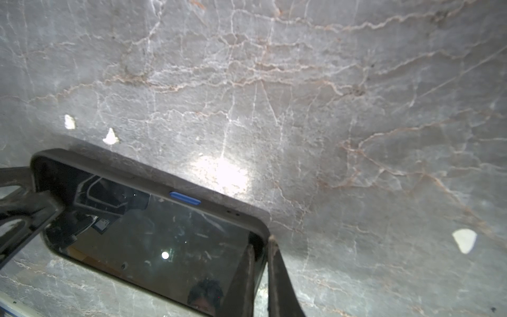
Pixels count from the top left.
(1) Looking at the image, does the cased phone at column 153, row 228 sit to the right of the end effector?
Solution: no
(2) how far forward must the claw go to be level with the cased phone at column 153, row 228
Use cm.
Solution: 1.3 centimeters
